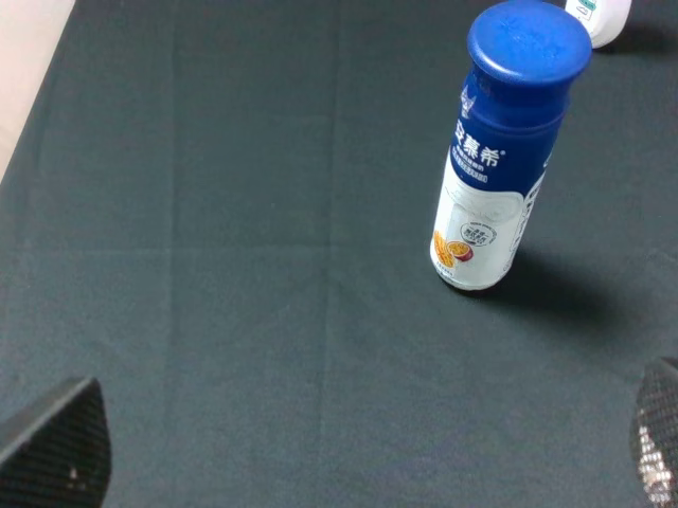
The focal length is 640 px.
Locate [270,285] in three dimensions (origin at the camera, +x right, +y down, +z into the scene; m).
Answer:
(-0.039, 0.020, 0.378)

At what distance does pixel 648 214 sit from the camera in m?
0.41

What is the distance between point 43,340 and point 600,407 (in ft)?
0.99

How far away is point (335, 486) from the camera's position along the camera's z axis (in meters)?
0.32

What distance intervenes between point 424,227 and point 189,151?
16.4 cm

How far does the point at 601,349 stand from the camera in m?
0.36

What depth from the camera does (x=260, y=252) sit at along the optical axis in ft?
1.28

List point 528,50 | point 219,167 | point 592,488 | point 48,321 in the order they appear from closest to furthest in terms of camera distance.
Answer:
point 528,50, point 592,488, point 48,321, point 219,167

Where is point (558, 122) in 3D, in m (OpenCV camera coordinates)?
(0.090, -0.052, 0.265)

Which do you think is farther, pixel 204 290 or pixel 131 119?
pixel 131 119

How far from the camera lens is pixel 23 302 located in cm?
37.0

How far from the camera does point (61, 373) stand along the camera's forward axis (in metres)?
0.35

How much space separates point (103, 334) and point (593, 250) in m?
0.29

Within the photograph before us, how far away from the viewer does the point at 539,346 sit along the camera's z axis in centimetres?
35.9

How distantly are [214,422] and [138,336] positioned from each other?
0.07m

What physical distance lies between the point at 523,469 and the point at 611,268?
13.6cm

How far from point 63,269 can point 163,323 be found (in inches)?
2.86

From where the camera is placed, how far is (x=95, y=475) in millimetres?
100

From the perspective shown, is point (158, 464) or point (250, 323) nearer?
point (158, 464)

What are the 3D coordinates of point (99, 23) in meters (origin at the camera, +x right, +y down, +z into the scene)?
(-0.183, -0.174, 0.498)

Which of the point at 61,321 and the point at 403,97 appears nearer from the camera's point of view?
the point at 61,321

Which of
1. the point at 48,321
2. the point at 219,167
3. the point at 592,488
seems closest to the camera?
the point at 592,488

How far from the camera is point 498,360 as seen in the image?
354 mm
